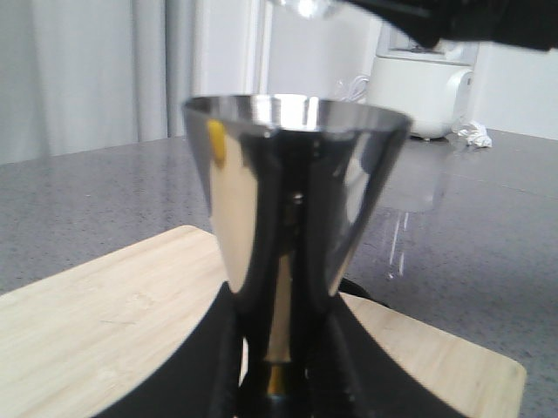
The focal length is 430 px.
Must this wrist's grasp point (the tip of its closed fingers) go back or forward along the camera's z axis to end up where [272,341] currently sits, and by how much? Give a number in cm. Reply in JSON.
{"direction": "back", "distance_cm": 3.3}

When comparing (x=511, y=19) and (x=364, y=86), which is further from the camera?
(x=364, y=86)

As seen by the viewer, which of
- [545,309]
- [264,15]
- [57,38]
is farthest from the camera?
[264,15]

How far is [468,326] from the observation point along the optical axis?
30.8cm

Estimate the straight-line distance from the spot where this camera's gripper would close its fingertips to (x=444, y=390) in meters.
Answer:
0.153

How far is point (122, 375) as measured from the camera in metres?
0.214

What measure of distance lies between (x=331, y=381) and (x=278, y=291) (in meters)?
0.017

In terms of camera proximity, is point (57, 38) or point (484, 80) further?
point (484, 80)

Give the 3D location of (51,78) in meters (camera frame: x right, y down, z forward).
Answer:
(-0.312, -0.154, 0.593)

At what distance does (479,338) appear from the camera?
0.298 meters

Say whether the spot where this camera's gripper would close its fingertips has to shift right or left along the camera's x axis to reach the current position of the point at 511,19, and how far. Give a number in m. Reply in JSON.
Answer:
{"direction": "right", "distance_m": 0.073}

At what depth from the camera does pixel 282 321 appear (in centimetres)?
8.1

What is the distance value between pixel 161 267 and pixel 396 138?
0.271 m

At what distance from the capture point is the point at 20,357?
219 mm

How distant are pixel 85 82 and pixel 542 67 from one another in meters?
1.000

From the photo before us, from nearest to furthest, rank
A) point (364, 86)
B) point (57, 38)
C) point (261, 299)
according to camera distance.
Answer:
point (261, 299) → point (57, 38) → point (364, 86)

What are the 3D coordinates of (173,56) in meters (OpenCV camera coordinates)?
(-0.183, -0.233, 0.743)

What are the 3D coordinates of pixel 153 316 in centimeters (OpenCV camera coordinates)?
(-7.5, 7.5, 25.9)

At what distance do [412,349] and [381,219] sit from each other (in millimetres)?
250

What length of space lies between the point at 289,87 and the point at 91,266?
0.785 meters

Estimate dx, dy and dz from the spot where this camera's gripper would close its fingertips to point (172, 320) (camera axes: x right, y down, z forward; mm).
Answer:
(-64, 44, 142)

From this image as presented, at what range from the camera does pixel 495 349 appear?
0.287 m

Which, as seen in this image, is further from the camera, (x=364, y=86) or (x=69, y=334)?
(x=364, y=86)

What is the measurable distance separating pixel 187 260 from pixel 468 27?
0.242m

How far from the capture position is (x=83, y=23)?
1.968 feet

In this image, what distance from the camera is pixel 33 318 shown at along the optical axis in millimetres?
248

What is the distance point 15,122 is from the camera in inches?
21.94
